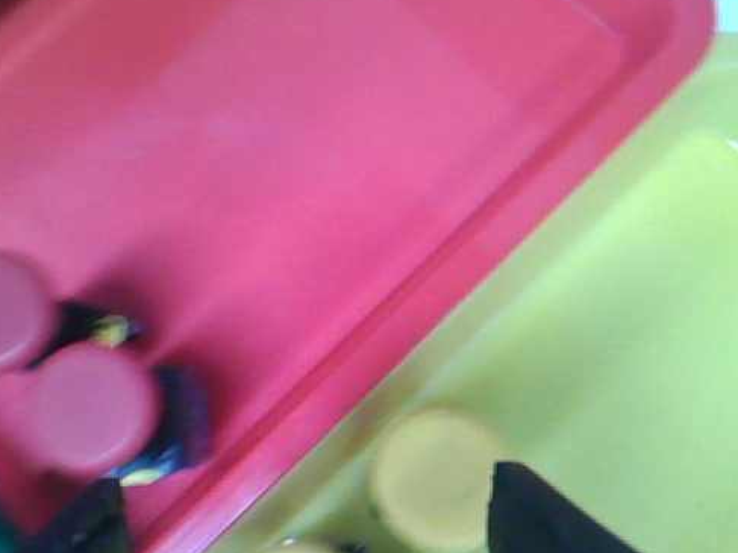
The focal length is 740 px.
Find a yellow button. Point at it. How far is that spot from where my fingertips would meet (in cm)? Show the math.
Where the fingertips would meet: pixel (319, 528), depth ≈ 11.7 cm
Yellow button: pixel (431, 485), depth ≈ 20.0 cm
Forward = object depth - fingertip depth = 20.0 - 11.7 = 8.3 cm
Right of the fingertips ≈ 3.2 cm
Down from the fingertips ≈ 1.1 cm
Total distance = √(forward² + right² + down²) = √(8.3² + 3.2² + 1.1²) = 9.0 cm
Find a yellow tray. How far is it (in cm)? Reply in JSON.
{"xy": [623, 349], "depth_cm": 27.2}
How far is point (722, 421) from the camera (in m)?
0.263
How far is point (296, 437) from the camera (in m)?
0.248
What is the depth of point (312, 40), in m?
0.310
